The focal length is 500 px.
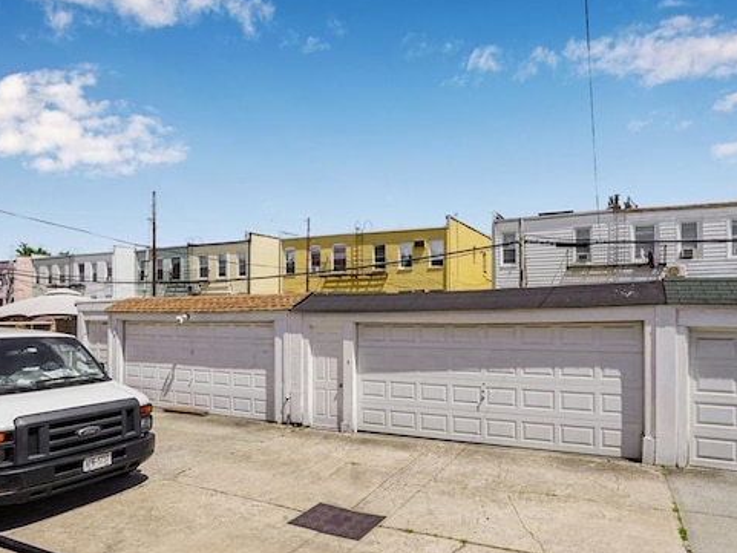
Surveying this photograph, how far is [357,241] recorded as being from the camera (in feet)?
102

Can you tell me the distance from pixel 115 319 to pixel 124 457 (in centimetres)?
859

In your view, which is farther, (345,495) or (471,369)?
(471,369)

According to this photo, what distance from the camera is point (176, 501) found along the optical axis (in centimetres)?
681

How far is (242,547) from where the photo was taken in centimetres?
543

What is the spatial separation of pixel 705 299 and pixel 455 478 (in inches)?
193

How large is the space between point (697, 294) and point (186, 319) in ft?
36.8

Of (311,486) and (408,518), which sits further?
(311,486)

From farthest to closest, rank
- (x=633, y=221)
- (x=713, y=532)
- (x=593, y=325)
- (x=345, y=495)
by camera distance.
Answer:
(x=633, y=221), (x=593, y=325), (x=345, y=495), (x=713, y=532)

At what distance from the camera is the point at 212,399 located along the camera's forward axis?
12.5 metres

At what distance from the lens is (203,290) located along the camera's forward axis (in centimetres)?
3567

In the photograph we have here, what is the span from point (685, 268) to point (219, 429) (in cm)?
2211

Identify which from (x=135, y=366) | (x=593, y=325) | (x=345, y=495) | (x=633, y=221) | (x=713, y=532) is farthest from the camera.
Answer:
(x=633, y=221)

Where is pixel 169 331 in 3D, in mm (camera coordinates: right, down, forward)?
(-5135, 1454, 13400)

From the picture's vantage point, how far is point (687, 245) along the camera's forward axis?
75.0 feet

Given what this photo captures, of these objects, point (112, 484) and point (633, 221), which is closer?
point (112, 484)

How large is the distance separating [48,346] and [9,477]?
2.31 metres

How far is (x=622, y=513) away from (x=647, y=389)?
103 inches

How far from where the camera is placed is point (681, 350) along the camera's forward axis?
7708 mm

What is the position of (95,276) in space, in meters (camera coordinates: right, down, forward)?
(-20.70, 0.07, 40.00)

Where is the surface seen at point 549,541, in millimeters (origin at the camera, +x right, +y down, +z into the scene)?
(2012, 2949, 5316)

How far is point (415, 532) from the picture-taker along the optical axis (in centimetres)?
566

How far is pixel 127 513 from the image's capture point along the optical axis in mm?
6423
